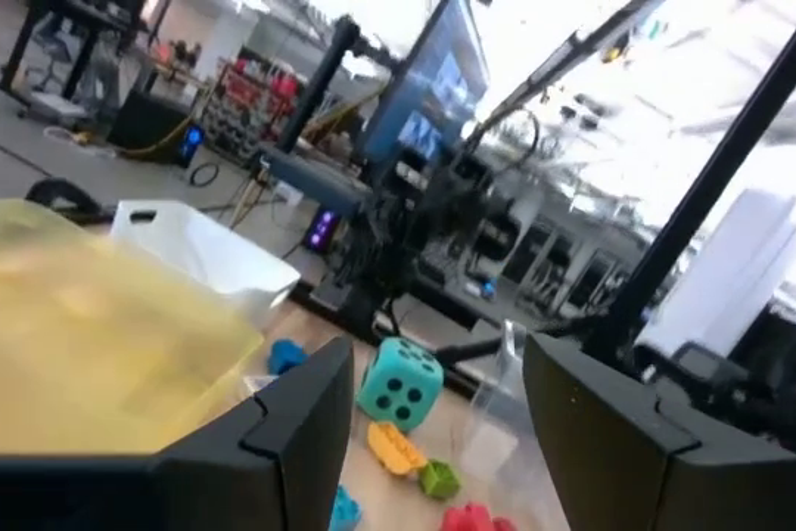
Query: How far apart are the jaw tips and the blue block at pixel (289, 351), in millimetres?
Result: Approximately 448 millimetres.
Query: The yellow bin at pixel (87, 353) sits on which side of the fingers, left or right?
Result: Left.
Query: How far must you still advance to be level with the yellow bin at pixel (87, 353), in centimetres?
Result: Approximately 25.2 centimetres.
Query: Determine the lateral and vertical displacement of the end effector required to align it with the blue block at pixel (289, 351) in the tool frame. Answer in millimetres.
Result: 135 millimetres to the left, 211 millimetres down.
